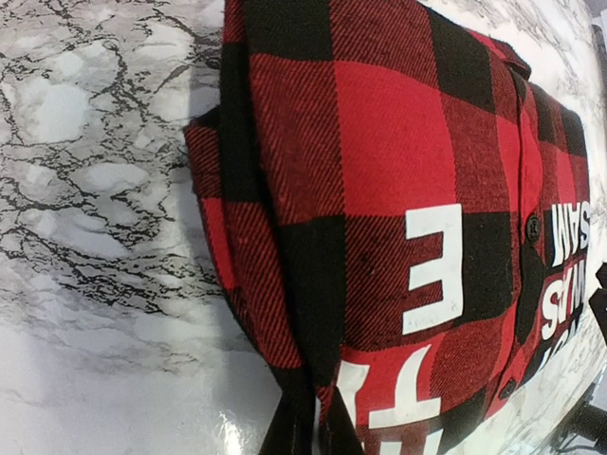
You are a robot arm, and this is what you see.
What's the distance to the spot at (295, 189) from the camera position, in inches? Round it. 3 inches.
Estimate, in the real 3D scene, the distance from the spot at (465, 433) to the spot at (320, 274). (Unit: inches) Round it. 5 inches.
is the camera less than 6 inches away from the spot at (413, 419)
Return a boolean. True
